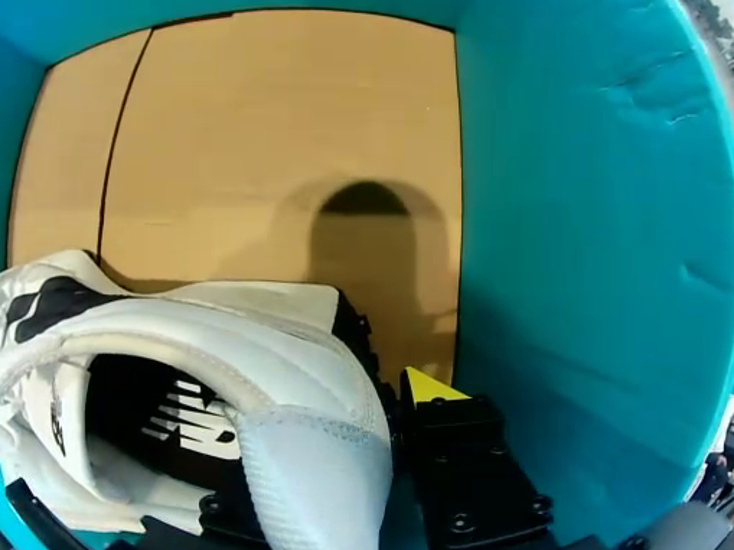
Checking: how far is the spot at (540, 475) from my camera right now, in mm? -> The depth is 75 mm.
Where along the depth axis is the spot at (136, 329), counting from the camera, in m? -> Maybe 0.07 m.
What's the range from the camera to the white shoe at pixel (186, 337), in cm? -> About 7 cm.
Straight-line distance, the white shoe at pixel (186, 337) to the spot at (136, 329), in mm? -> About 19 mm apart.
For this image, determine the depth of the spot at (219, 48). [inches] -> Estimated at 5 in.
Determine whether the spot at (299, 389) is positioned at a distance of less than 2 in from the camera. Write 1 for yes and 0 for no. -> 0
